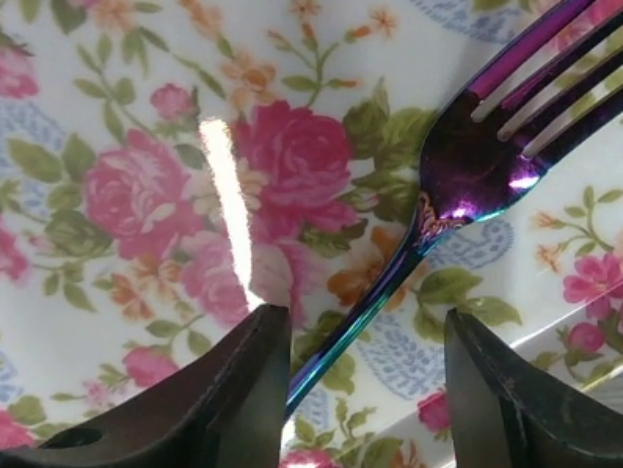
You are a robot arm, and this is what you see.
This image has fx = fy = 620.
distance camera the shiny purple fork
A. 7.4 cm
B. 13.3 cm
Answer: B
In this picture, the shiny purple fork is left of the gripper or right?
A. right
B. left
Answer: A
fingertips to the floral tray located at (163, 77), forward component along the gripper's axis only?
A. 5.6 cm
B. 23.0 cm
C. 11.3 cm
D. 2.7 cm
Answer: D
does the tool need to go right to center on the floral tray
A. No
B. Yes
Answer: A
